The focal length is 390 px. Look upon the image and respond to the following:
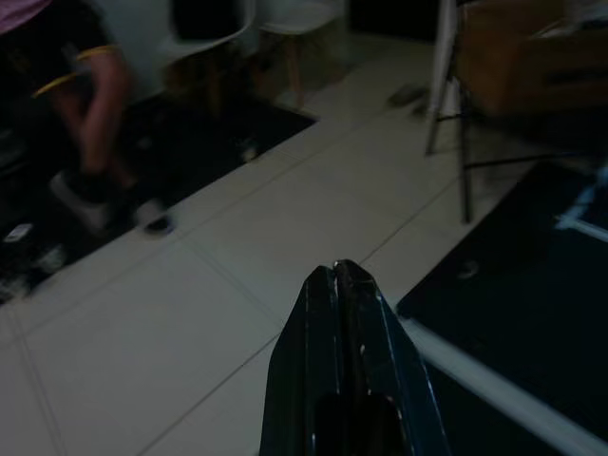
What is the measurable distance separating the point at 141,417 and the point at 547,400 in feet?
2.904

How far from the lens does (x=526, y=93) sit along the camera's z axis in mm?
867

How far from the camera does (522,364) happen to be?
84.0 centimetres

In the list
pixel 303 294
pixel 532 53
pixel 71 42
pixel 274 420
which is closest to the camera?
pixel 274 420

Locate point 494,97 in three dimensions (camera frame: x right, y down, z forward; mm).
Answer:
(429, -297, 889)

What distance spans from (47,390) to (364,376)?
3.886 feet

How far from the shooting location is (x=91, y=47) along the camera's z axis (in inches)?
43.19

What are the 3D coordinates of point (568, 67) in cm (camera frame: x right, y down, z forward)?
(56.6, -34.4, 84.0)

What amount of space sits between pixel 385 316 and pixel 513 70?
3.073 feet

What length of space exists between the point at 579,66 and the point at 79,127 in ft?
4.395

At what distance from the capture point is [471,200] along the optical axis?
1.231 metres

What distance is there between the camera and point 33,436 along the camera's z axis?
0.898 metres

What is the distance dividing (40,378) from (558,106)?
143.2cm

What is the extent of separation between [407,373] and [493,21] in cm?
118.4

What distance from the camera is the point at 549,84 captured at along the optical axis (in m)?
0.857

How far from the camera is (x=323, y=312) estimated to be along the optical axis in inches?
3.19

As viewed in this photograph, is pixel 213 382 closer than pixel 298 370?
No

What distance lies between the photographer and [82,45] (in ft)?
3.615

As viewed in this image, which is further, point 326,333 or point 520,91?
point 520,91

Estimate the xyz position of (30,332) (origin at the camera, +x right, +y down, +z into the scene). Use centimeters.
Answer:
(-79.1, 30.4, 111.5)

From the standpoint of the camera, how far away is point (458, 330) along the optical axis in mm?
907

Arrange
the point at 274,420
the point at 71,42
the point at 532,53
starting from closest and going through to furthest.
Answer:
the point at 274,420 → the point at 532,53 → the point at 71,42

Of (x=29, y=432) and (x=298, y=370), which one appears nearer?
(x=298, y=370)
